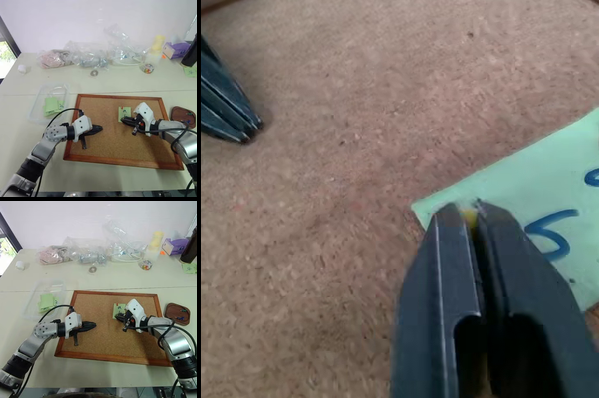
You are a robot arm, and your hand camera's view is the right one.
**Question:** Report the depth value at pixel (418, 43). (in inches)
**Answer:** 6.2in

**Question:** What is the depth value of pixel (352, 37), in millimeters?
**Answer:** 169mm

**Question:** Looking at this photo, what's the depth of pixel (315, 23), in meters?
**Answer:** 0.180m

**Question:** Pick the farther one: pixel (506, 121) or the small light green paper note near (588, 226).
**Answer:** pixel (506, 121)

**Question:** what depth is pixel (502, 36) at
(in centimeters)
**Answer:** 15.0cm

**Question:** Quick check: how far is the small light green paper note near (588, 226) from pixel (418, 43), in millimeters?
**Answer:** 111mm

